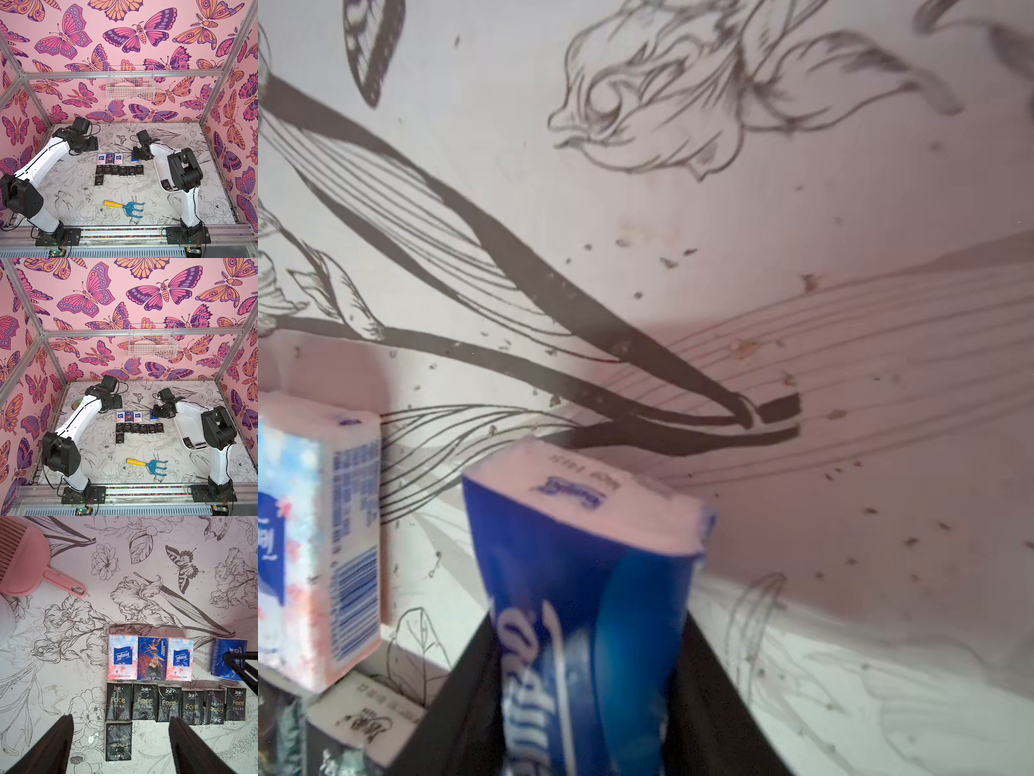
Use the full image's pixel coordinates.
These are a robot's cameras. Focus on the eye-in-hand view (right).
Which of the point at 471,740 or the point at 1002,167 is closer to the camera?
the point at 471,740

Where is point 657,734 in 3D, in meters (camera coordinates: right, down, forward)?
(0.001, 0.055, 0.076)

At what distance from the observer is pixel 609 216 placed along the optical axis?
4.24 inches

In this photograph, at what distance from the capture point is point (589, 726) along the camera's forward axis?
73 millimetres

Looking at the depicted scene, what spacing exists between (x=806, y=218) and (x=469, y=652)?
104mm

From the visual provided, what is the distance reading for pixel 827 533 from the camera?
0.345 feet

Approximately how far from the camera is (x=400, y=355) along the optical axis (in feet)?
0.42

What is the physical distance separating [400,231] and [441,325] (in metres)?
0.03

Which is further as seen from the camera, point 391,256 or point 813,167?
point 391,256

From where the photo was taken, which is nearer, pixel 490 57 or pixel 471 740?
pixel 471 740

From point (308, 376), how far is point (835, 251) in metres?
0.17

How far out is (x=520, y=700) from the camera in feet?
0.24

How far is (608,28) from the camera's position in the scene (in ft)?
0.34

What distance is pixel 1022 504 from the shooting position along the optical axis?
0.10 m

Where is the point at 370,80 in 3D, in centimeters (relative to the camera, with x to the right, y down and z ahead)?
(-8.3, -8.7, 11.9)

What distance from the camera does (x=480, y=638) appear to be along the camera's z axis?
0.08 meters

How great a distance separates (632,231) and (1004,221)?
7.2cm
